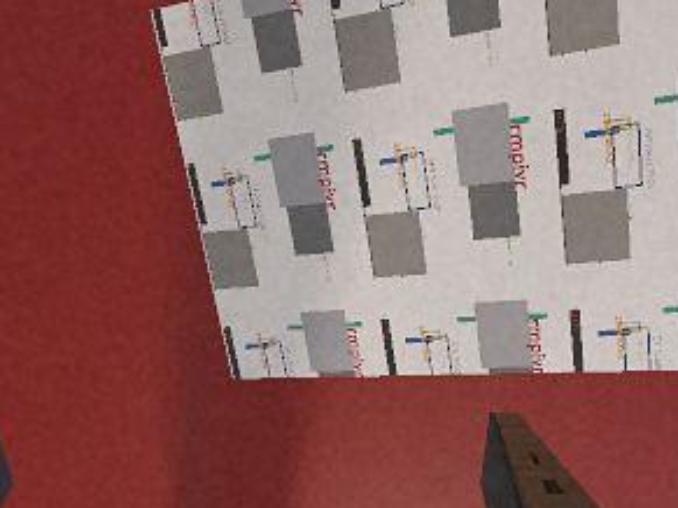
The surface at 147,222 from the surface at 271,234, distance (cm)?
I'd say 7.8 cm.
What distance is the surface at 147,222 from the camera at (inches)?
About 16.2 in.
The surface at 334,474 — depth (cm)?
I'd say 42.1 cm.
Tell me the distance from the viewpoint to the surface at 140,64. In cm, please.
The surface at 140,64 sits about 38.6 cm away.
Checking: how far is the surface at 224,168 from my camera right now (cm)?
Somewhere near 38.8 cm.
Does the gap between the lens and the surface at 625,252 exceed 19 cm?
Yes
